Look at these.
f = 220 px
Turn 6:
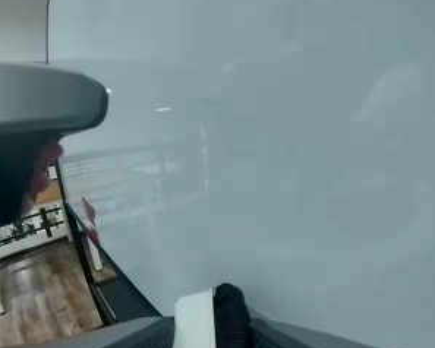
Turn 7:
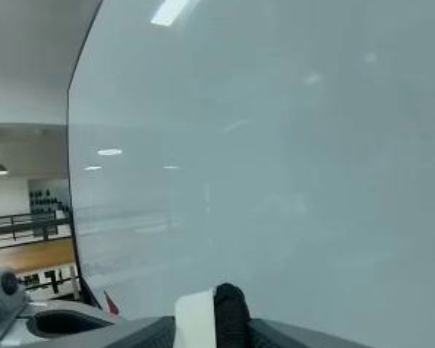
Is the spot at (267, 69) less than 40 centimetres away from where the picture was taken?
yes
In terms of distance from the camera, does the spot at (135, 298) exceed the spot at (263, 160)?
yes
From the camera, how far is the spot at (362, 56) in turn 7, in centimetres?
Approximately 10.2 centimetres.
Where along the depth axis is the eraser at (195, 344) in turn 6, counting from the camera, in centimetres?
I'd estimate 8.6 centimetres.
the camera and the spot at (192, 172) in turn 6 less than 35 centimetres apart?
yes
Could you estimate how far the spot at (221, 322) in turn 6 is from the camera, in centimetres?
About 9.2 centimetres.
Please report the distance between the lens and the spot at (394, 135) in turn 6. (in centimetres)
That's 6.8 centimetres.
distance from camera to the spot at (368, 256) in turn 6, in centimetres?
It's roughly 7.7 centimetres from the lens.
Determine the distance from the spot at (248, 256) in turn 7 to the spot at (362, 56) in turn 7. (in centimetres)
15.1 centimetres
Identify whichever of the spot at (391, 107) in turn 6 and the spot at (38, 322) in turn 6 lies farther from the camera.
The spot at (38, 322) in turn 6 is deeper.
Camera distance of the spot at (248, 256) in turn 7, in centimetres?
Roughly 16.3 centimetres from the viewpoint.
